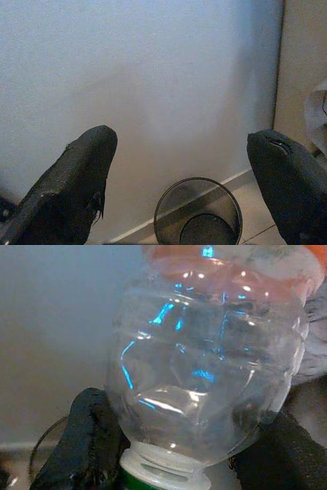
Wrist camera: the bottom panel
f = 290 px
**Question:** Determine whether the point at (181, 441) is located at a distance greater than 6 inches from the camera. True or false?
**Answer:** False.

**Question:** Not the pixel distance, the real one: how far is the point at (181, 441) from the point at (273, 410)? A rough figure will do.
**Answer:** Just about 1 inch.

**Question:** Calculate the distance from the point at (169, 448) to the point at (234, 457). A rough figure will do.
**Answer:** About 1 inch.

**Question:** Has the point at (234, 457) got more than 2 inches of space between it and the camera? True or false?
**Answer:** True.

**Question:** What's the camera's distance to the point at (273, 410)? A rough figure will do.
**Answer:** Depth: 3 inches.

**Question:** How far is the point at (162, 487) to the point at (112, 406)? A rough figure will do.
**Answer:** Approximately 1 inch.

